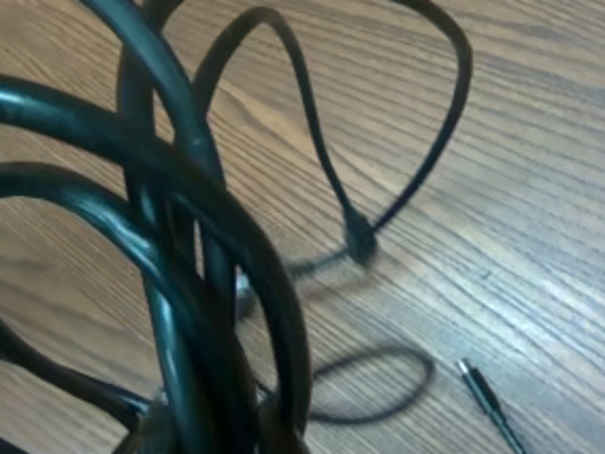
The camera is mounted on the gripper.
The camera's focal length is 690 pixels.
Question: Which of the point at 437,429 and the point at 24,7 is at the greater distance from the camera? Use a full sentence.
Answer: Given the point at 437,429 and the point at 24,7, the farther one from the lens is the point at 24,7.

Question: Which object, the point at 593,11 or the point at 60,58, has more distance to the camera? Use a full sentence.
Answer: Of the point at 593,11 and the point at 60,58, the more remote from the camera is the point at 60,58.

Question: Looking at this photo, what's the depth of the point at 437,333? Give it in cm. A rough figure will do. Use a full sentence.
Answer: From where the picture was taken, the point at 437,333 is about 38 cm away.

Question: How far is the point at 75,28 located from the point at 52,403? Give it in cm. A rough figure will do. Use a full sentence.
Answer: The 3D distance between the point at 75,28 and the point at 52,403 comes to 26 cm.

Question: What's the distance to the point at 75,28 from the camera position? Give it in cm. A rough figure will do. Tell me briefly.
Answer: The scene depth at the point at 75,28 is 48 cm.

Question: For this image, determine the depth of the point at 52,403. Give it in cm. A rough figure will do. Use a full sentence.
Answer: The point at 52,403 appears at a camera distance of 42 cm.

